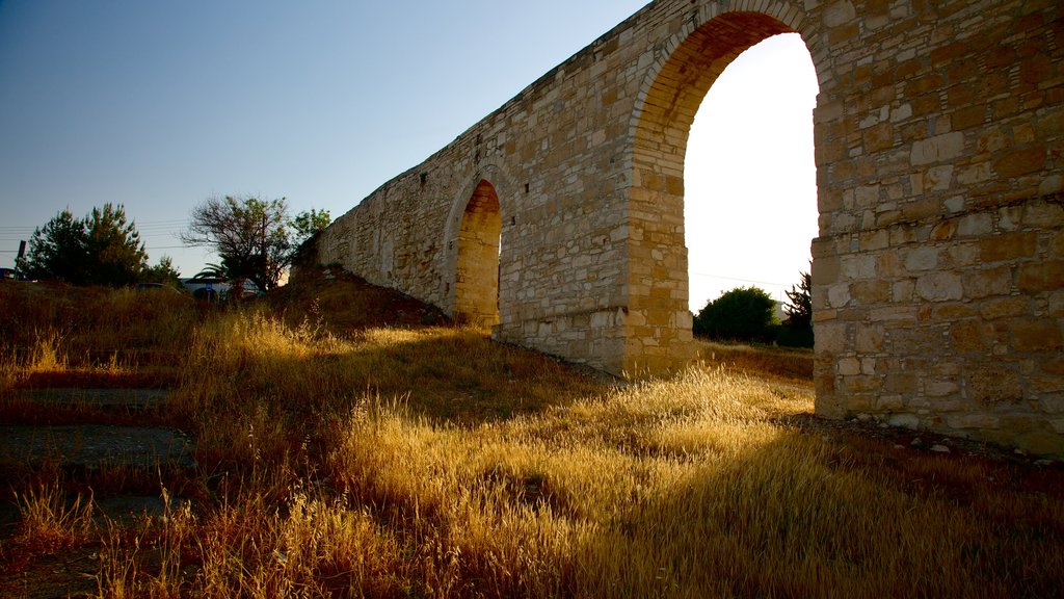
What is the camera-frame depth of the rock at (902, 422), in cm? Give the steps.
Edge pixels: (888, 418), (919, 423)
Physical size across the line of sight ≈ 28.6 cm
Size in pixels = √((919 − 888)² + (423 − 418)²) = 31 px
Focal length ≈ 570 px
Depth = focal length × physical size ÷ size in pixels = 570 × 28.6 ÷ 31 = 525.9 cm
